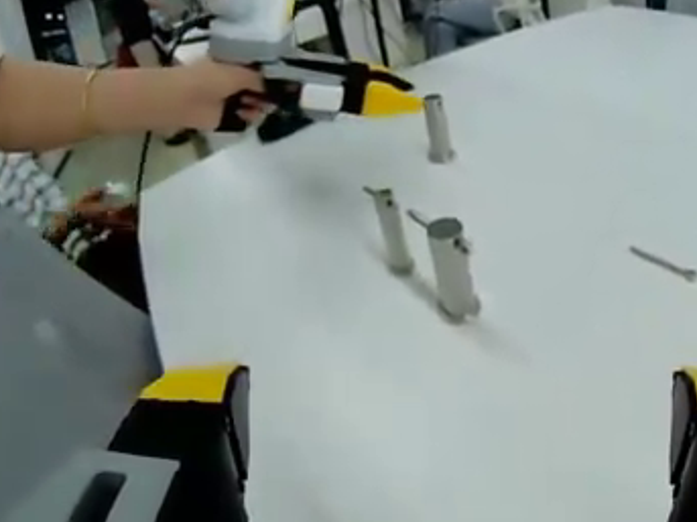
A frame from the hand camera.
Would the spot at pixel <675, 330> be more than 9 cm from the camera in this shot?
Yes.
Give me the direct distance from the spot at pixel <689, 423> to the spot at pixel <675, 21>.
100 cm.
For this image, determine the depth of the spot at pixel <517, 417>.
19 cm.
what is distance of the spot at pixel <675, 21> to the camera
64 cm.
